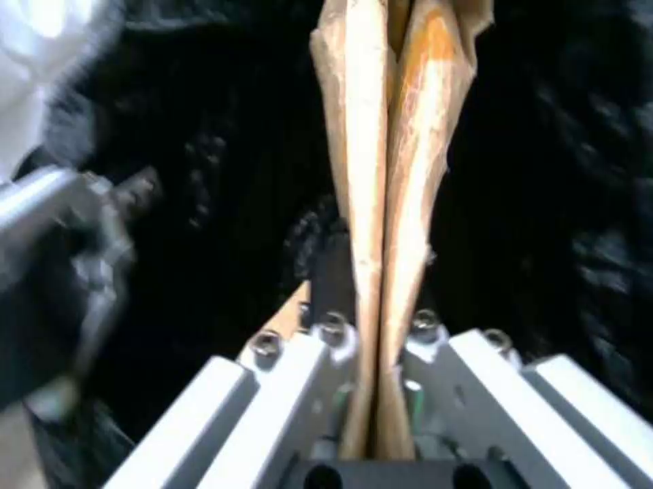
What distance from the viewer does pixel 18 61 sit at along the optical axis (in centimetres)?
37.4

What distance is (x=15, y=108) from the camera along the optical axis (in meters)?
0.383

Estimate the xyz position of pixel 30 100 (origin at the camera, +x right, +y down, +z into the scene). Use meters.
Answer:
(-0.358, -0.131, 0.395)

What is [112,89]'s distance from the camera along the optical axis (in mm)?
137

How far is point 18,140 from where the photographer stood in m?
0.395

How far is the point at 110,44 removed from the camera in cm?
13.3

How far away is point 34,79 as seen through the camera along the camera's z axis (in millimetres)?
393

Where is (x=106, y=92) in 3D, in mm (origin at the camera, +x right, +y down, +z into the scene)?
(-91, -47, 135)

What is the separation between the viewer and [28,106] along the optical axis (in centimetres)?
39.6

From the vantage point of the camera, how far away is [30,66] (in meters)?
0.384

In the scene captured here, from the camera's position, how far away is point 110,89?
13.6 cm
